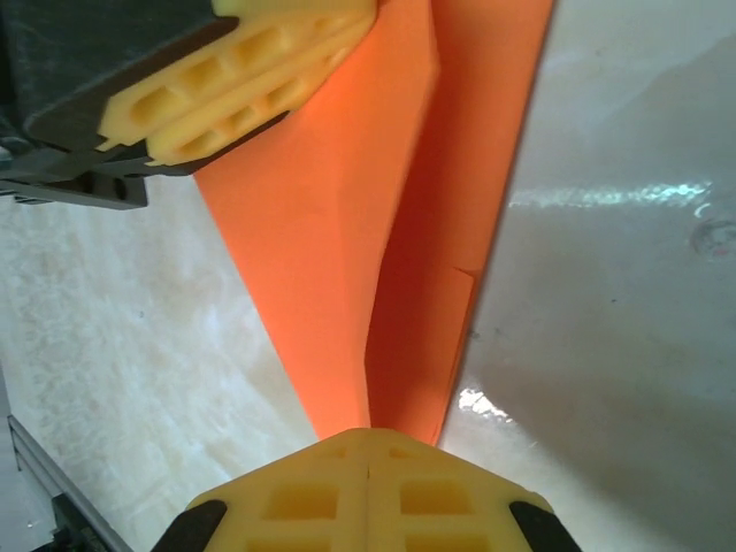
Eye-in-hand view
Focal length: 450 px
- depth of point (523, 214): 8.9 cm
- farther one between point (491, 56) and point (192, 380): point (192, 380)
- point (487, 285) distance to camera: 9.7 cm
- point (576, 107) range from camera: 7.9 cm
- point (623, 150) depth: 7.6 cm
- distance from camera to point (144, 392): 23.8 cm
